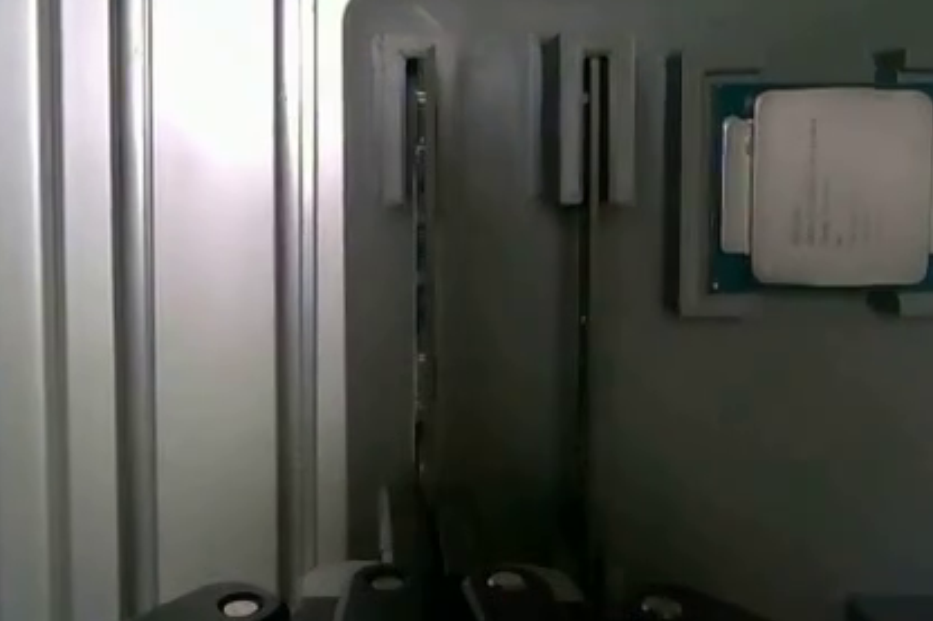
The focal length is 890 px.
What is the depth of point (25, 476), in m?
0.216
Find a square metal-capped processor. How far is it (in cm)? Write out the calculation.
Location: (839, 151)
Endpoints: (843, 88), (843, 285)
Apparent span = 285 - 88 = 197 px
Physical span ≈ 4.2 cm
Distance = focal length * physical span / apparent span = 890 * 4.2 / 197 = 19.0 cm
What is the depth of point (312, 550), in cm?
21.6
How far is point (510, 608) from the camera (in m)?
0.101
